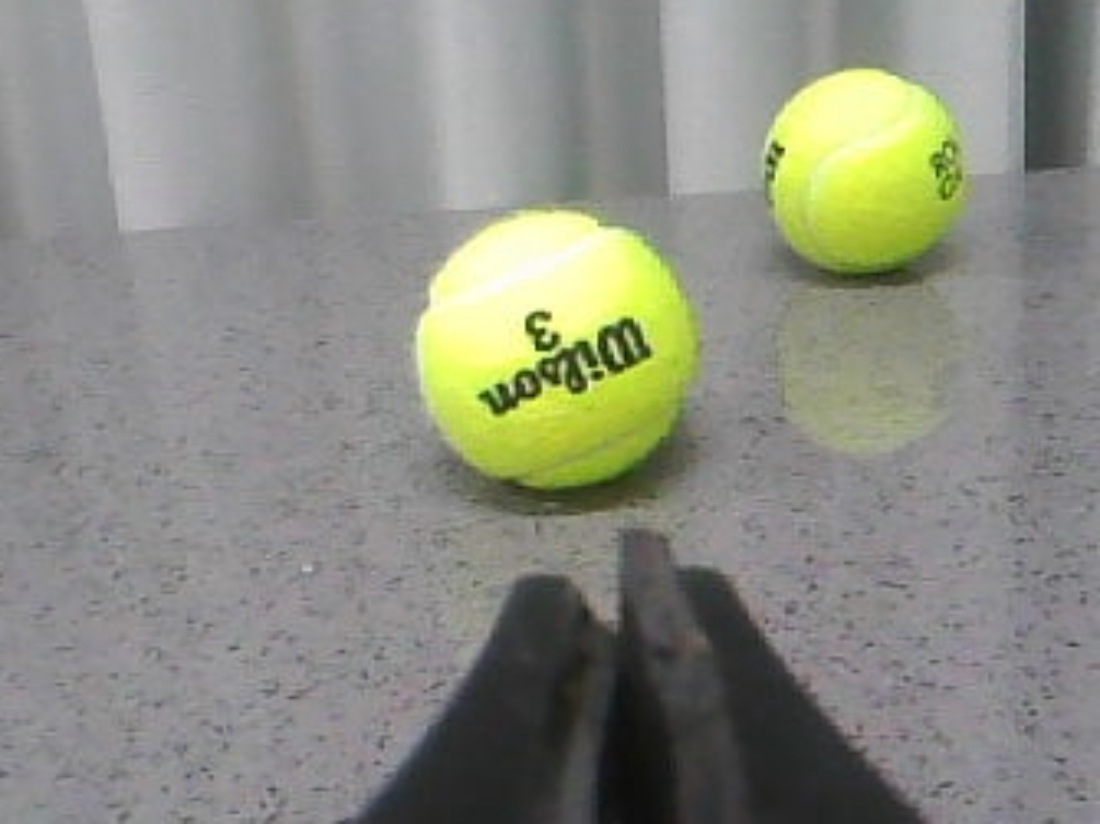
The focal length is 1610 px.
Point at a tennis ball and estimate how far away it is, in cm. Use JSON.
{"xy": [559, 349], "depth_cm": 36.4}
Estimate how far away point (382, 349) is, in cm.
50.5
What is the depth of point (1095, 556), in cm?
34.6
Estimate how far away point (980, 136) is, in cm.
66.4
